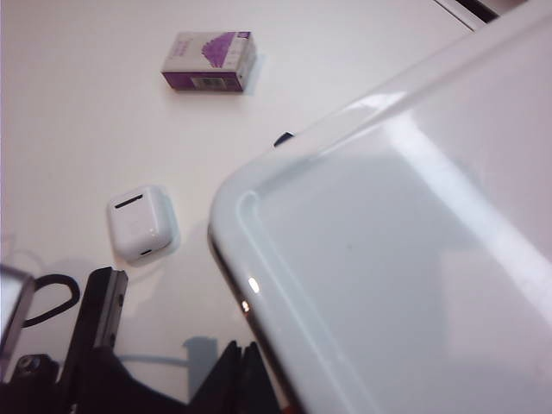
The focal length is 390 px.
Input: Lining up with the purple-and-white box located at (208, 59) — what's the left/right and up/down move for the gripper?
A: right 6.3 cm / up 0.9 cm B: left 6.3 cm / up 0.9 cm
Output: B
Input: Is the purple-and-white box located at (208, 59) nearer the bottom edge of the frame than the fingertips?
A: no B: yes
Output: A
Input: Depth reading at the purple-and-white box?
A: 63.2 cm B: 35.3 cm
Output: B
